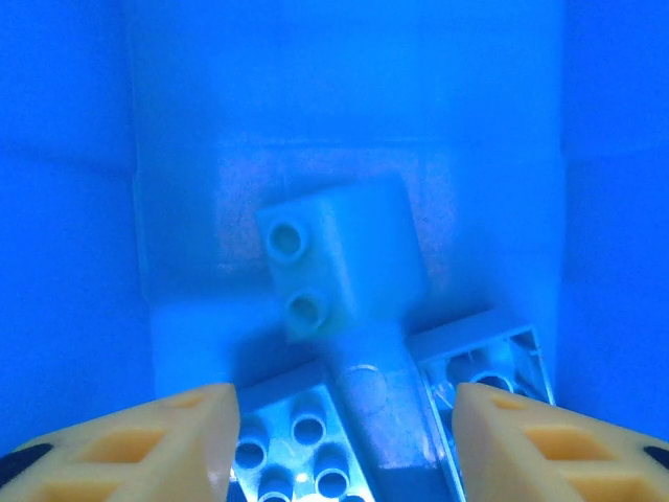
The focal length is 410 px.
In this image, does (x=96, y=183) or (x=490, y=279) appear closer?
(x=96, y=183)

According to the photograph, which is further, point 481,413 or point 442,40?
point 442,40

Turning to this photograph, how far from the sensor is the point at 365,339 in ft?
0.408

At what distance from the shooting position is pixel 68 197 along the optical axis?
0.086 meters

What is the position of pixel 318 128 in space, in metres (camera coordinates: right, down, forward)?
(-0.006, -0.035, 0.118)

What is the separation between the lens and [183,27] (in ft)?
0.369

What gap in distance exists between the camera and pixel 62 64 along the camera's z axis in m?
0.085

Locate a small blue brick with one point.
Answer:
(340, 267)

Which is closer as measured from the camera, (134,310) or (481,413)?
(481,413)

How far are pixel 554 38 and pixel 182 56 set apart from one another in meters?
0.107

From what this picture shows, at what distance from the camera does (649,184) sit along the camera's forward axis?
9.4 centimetres

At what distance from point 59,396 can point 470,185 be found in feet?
0.373

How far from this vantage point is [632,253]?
99 mm

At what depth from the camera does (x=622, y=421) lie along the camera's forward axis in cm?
10.4

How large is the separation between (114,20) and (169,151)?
3.5cm

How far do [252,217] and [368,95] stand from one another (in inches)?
1.90

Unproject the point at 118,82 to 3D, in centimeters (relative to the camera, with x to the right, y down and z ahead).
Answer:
(-5.7, -4.4, 10.6)

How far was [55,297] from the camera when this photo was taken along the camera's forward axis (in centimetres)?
8.1
